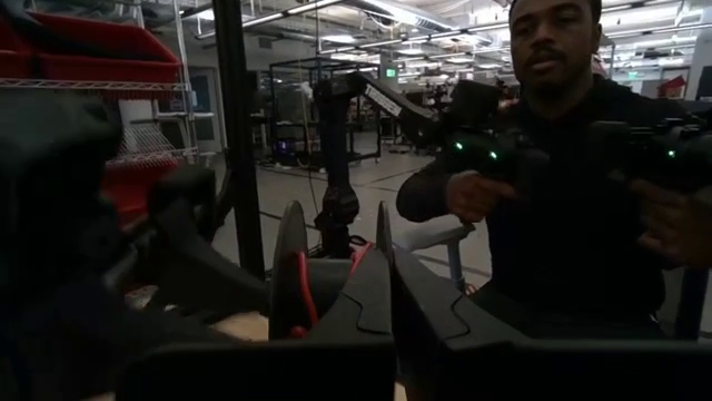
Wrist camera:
Question: I'm trying to tell which is farther from the camera, point <416, 228> or point <184, 147>.
Answer: Point <184, 147>

Question: I'm trying to tell which is farther from the camera, point <277, 105> or point <141, 42>.
Answer: Point <277, 105>

Question: I'm trying to tell which is farther from the camera, point <533, 109> or point <49, 87>.
Answer: Point <49, 87>

Question: I'd like the distance from the camera to point <48, 80>. [feet]
Answer: 4.7 ft

Question: Could you tell me how far apart point <416, 228> and point <48, 80> really are in feet?
Answer: 5.2 ft

